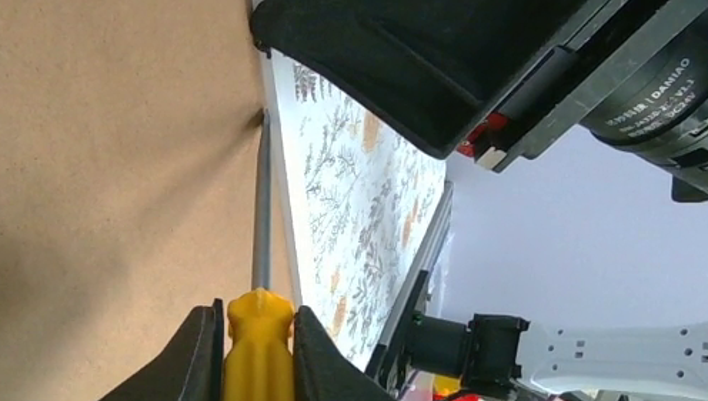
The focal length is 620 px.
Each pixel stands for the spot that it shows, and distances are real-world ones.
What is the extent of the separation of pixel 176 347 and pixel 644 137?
0.183 meters

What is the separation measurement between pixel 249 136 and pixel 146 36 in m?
0.073

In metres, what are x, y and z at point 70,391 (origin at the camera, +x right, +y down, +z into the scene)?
(-0.072, 0.048, 0.144)

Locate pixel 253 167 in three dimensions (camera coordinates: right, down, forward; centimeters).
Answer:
(-3.9, -1.2, 23.1)

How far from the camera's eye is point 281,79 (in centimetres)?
25.1

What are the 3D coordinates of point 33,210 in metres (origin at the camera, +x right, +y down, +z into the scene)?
(-0.071, 0.002, 0.126)

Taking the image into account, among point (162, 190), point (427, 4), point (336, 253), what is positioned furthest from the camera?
point (336, 253)

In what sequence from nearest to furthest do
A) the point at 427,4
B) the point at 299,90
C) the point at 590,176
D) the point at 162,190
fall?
1. the point at 162,190
2. the point at 427,4
3. the point at 299,90
4. the point at 590,176

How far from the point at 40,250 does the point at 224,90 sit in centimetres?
9.0

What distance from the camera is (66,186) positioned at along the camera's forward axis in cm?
13.6

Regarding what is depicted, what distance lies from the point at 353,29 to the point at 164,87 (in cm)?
6.6

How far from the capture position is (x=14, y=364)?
4.91 inches

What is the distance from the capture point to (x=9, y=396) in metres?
0.123

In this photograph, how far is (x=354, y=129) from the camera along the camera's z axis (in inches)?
16.41

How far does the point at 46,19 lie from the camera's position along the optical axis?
0.122 metres

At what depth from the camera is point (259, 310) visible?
0.134 metres

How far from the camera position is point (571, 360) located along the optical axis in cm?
59.0

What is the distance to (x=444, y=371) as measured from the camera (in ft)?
2.240

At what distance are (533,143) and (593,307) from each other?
0.853 m

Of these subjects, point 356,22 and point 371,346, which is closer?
point 356,22

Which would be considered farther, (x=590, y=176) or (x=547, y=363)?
(x=590, y=176)

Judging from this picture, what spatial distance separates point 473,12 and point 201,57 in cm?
8.2

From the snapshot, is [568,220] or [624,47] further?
[568,220]
